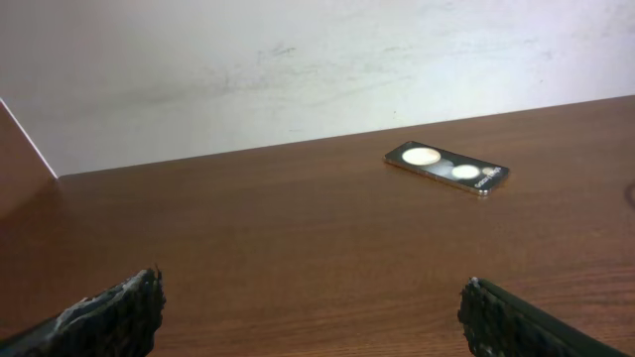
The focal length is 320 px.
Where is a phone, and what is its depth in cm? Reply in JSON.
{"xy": [474, 175], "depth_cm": 42.9}
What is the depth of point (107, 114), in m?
0.599
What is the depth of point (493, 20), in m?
0.520
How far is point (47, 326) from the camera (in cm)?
6.2
